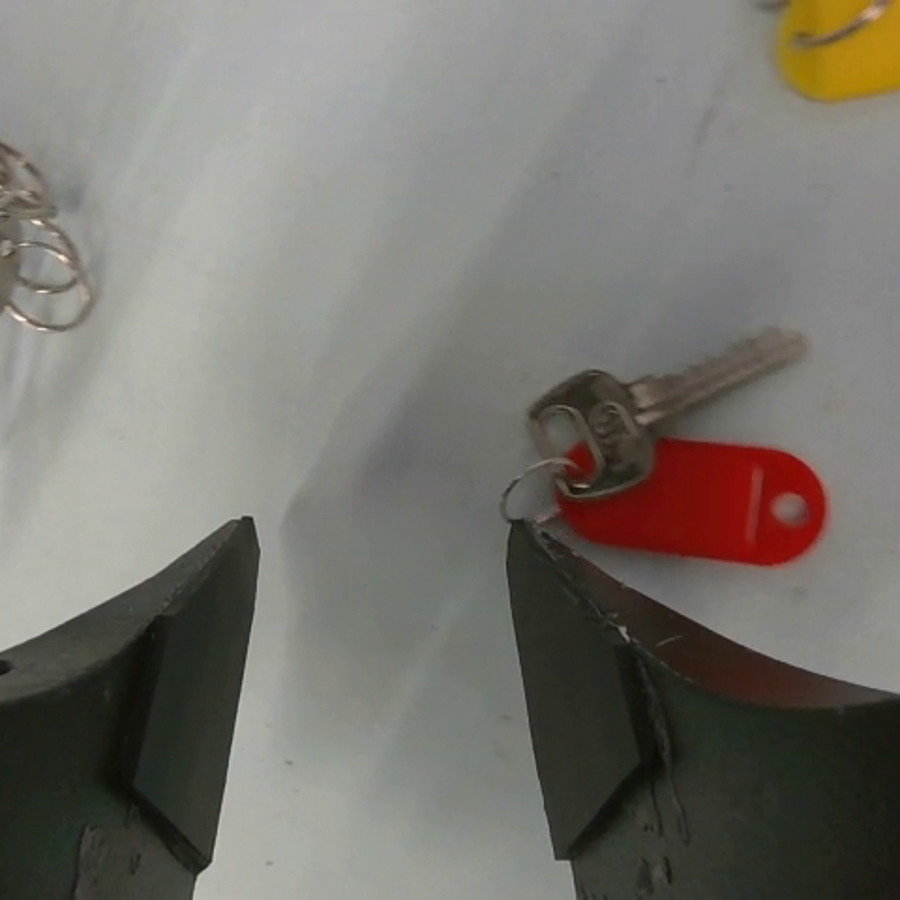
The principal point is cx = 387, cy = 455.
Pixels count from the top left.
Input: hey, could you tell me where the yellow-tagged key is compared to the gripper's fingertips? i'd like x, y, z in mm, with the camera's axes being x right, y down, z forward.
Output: (80, -88, -24)
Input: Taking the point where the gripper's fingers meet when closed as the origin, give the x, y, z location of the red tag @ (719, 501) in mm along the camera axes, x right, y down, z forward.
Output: (65, -8, -10)
